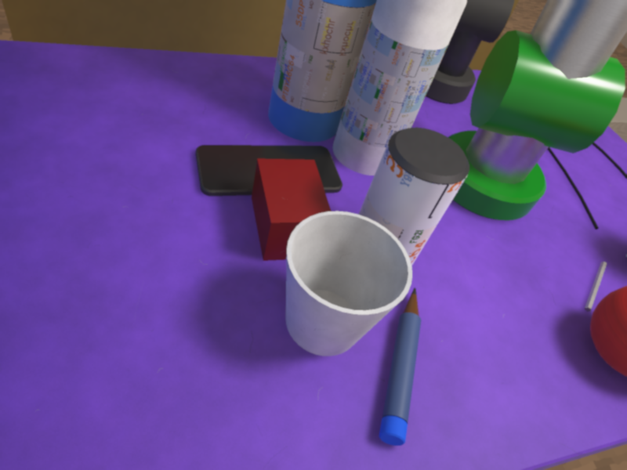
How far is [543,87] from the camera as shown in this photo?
407mm

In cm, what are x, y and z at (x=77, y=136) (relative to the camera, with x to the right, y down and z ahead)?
(-23.6, -9.8, 45.2)

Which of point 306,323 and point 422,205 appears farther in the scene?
point 422,205

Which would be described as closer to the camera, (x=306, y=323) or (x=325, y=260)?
(x=306, y=323)

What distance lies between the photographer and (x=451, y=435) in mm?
331

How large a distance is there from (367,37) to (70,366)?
14.59 inches

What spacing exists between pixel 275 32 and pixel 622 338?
0.701 m

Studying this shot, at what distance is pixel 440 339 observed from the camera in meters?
0.385

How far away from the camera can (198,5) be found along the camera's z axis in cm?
73.7

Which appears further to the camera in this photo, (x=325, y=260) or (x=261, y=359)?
(x=325, y=260)

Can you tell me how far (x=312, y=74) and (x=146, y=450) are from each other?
36.4cm

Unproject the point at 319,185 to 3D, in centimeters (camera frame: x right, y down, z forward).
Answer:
(0.5, -4.4, 40.5)

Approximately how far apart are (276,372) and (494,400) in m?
0.174

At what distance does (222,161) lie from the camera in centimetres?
46.1

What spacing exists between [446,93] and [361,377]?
17.79 inches

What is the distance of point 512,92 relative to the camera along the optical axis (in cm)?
41.0

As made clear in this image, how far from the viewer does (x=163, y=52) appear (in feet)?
1.923

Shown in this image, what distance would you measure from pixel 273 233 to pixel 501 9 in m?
0.431

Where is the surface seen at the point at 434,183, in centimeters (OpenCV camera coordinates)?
(8.8, -3.7, 33.1)

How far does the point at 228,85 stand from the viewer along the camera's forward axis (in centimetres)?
56.8

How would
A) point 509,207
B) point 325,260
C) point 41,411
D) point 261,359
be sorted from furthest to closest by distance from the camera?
point 509,207 → point 325,260 → point 261,359 → point 41,411

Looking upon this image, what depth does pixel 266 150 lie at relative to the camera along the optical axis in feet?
1.598

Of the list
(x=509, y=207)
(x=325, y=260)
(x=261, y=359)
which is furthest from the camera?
(x=509, y=207)
